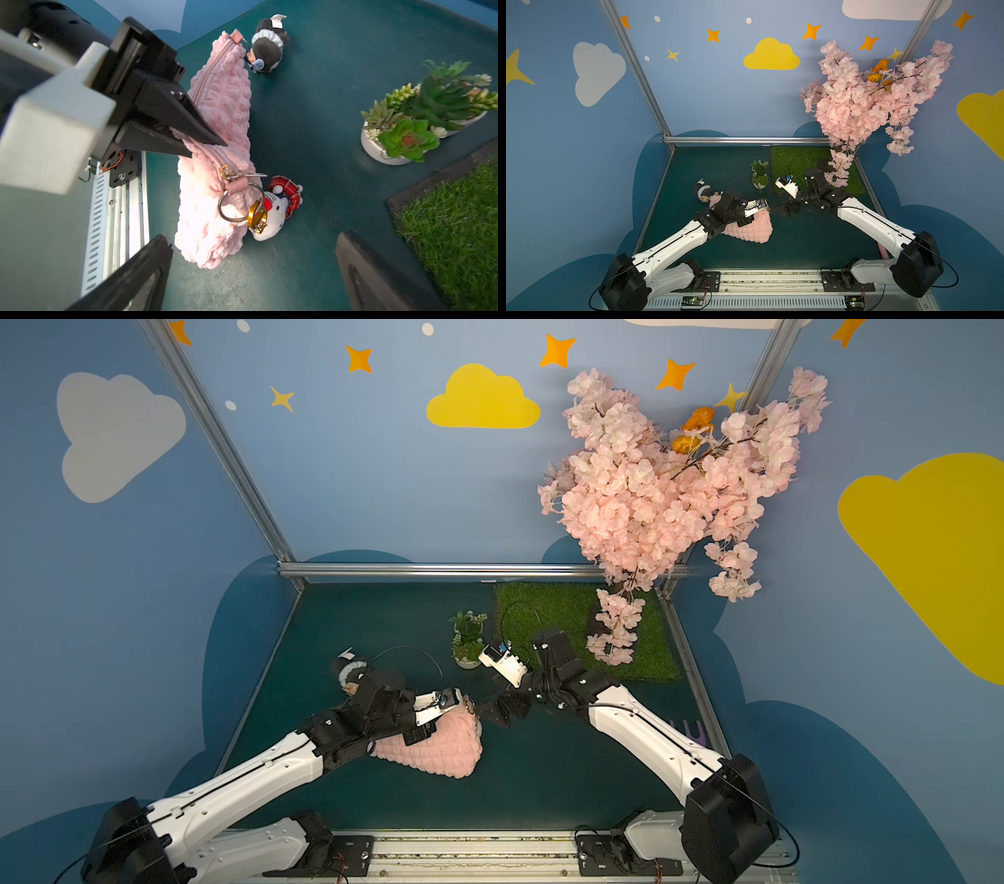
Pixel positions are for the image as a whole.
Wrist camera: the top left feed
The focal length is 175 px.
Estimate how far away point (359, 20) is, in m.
0.42
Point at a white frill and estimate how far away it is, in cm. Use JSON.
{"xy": [267, 36], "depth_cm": 38.2}
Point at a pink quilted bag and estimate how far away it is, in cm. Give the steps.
Location: (221, 112)
Edge pixels: (211, 51), (216, 267)
Span in pixels = sqrt((216 - 211)**2 + (267 - 51)**2) = 216 px
True span ~ 25.9 cm
Distance = focal length * true span / span in pixels = 175 * 25.9 / 216 = 21.0 cm
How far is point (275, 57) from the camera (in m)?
0.39
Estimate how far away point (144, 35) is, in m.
0.12
